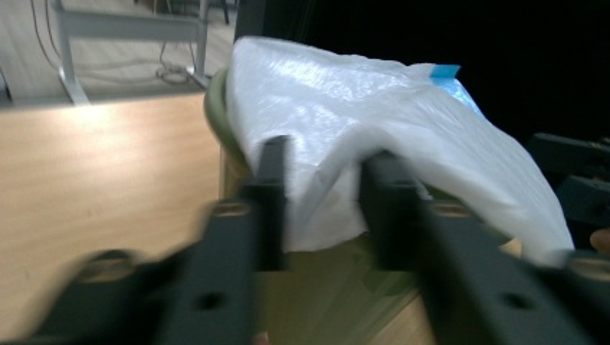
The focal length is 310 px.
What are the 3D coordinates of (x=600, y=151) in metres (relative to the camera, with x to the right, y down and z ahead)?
(0.191, -0.014, 0.201)

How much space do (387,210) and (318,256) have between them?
89 millimetres

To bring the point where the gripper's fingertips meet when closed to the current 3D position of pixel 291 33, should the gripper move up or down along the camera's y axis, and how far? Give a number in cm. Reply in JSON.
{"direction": "up", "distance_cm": 77.8}

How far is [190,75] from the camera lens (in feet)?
7.034

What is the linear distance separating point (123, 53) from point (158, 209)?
7.519ft

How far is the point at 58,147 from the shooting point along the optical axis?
39.6 centimetres

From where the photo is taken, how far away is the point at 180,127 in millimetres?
505

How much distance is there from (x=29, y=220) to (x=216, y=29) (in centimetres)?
337.7

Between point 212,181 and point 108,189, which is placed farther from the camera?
point 212,181

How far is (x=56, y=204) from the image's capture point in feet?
1.072

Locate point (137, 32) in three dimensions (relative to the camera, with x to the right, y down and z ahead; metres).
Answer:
(-0.940, -0.788, 1.738)

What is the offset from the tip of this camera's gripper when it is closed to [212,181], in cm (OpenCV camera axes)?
(-12.9, 1.7, 31.0)

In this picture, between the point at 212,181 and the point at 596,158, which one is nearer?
the point at 596,158

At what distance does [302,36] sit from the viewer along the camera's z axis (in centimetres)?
161.8

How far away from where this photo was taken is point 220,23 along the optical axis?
3.439 m

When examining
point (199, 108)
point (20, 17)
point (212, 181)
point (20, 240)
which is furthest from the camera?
point (20, 17)

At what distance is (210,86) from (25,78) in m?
2.015

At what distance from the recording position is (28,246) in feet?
0.928

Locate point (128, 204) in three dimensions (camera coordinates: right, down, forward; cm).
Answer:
(-19.9, 3.7, 35.1)

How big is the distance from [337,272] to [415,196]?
0.318 feet

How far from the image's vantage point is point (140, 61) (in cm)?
214.6

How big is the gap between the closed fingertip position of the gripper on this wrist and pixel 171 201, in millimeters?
313

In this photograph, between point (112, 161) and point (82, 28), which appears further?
point (82, 28)

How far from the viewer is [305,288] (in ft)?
0.588

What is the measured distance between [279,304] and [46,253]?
0.235 meters

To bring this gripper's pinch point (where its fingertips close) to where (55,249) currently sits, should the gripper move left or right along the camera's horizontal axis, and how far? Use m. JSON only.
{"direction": "left", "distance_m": 0.236}

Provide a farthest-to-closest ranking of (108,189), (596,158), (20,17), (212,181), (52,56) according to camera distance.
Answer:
(20,17) → (52,56) → (212,181) → (108,189) → (596,158)
